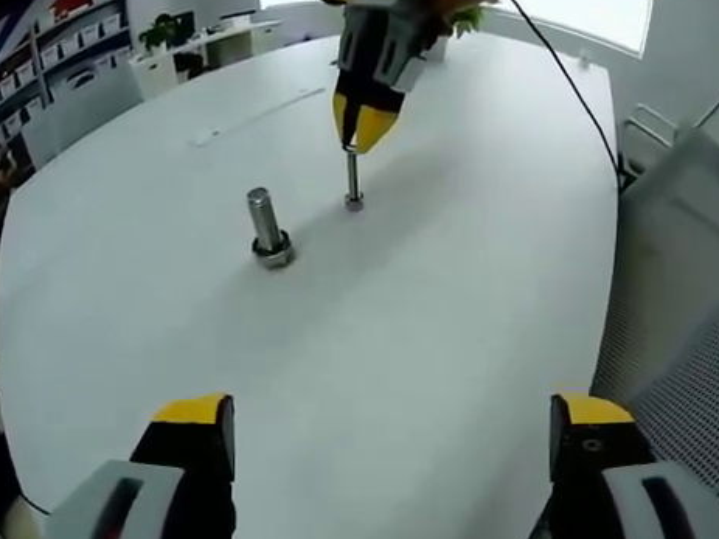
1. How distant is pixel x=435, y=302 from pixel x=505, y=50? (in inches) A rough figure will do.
53 in
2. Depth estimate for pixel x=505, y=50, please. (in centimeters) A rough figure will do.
104 cm
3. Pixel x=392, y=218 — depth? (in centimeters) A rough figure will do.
31 cm
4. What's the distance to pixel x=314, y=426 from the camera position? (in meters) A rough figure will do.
0.18 m
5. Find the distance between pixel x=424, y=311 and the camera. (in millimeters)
237 mm
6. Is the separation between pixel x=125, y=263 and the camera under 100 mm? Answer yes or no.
no
